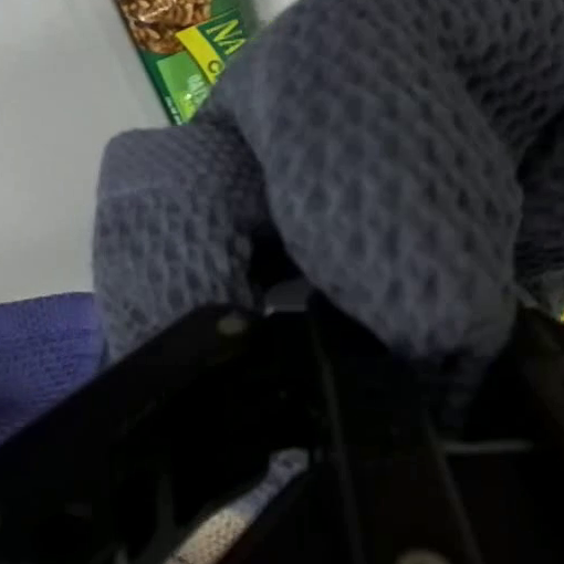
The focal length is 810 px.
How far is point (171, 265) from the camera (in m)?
0.14
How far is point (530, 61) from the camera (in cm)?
13.7
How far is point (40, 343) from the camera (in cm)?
35.7
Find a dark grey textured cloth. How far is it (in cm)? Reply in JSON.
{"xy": [415, 131], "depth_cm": 11.6}
